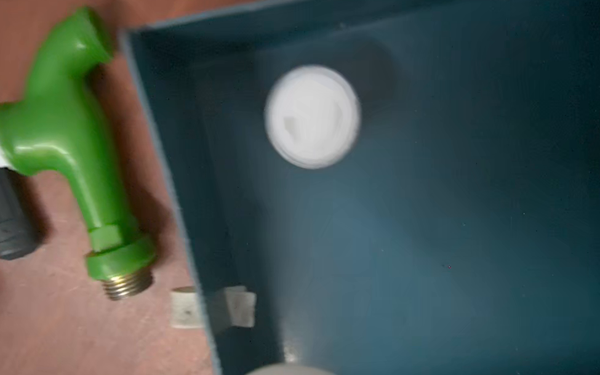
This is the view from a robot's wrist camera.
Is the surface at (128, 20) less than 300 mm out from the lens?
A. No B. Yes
B. Yes
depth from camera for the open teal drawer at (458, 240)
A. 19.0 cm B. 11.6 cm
A. 19.0 cm
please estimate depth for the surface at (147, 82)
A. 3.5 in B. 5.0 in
B. 5.0 in
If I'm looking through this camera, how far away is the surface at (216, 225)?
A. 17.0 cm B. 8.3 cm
A. 17.0 cm
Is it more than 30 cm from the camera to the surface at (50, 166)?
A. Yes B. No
B. No
